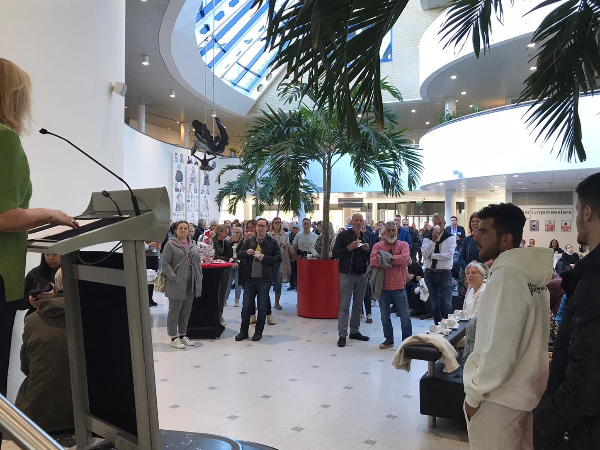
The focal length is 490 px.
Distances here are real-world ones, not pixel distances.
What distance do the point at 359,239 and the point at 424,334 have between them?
3.04 meters

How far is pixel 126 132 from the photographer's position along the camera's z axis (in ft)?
48.9

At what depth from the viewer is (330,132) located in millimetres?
8019

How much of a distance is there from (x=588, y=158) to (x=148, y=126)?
21.2 meters

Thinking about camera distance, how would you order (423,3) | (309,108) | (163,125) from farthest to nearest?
1. (163,125)
2. (423,3)
3. (309,108)

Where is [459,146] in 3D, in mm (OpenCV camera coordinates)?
(4612, -2284, 14356)

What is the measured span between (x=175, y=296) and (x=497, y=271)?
4713mm

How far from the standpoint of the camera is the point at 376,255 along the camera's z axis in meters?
6.42

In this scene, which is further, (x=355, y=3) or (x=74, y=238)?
(x=355, y=3)

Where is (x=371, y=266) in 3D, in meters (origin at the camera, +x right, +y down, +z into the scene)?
(0.94, 0.54, 6.50)

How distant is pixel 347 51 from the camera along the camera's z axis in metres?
2.29

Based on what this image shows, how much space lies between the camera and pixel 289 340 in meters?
6.71

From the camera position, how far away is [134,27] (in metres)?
13.1

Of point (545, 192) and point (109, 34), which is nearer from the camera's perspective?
point (109, 34)

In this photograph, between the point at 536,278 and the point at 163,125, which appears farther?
the point at 163,125

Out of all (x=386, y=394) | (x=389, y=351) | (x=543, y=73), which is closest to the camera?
(x=543, y=73)

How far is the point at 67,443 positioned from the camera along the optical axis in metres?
2.84

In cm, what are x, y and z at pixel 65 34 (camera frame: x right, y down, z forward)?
(-205, -167, 427)

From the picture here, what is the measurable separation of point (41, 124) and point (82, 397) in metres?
2.60

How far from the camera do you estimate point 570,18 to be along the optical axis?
300cm

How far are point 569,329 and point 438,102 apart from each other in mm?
19639

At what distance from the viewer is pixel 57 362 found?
3061 millimetres

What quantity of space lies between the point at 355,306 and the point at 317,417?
292 cm
